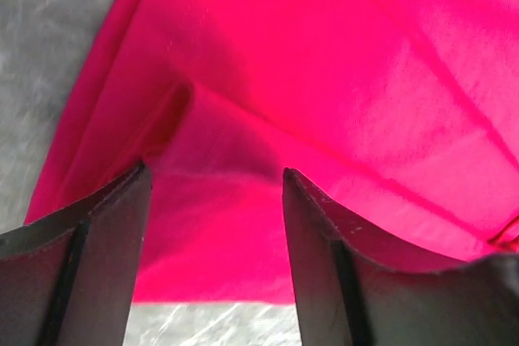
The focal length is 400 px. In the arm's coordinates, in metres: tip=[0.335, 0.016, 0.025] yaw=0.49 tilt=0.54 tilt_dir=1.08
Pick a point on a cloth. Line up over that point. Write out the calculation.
Cloth: pixel (352, 35)
Going straight down, the gripper lands at: (211, 167)
Gap right in the picture ≈ 0.064 m
Gap up in the picture ≈ 0.042 m
Picture right, in the arm's axes = (cos(yaw), sin(yaw)) = (cos(0.49), sin(0.49)) = (0.882, 0.471)
Picture up, in the arm's axes = (-sin(yaw), cos(yaw)) = (-0.471, 0.882)
Move = gap right × picture right + gap up × picture up = 0.064 × (0.882, 0.471) + 0.042 × (-0.471, 0.882) = (0.037, 0.067) m
New position = tip + move = (0.335, 0.016) + (0.037, 0.067) = (0.372, 0.083) m
Distance to move = √(0.037² + 0.067²) = 0.077 m
Already lined up (within 0.02 m)? 0.077 ≥ 0.02, so no
